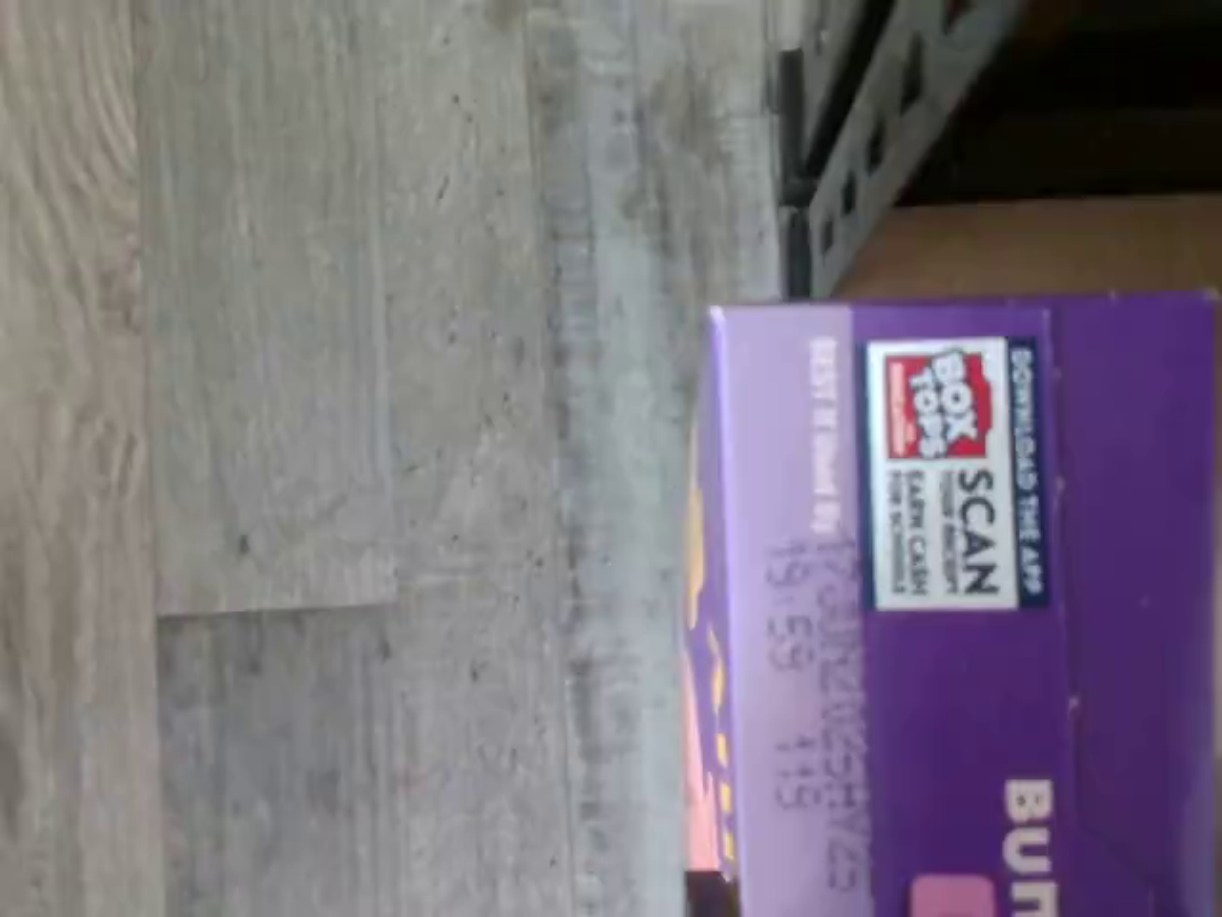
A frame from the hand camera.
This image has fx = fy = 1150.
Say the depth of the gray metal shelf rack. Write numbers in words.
twenty-five centimetres
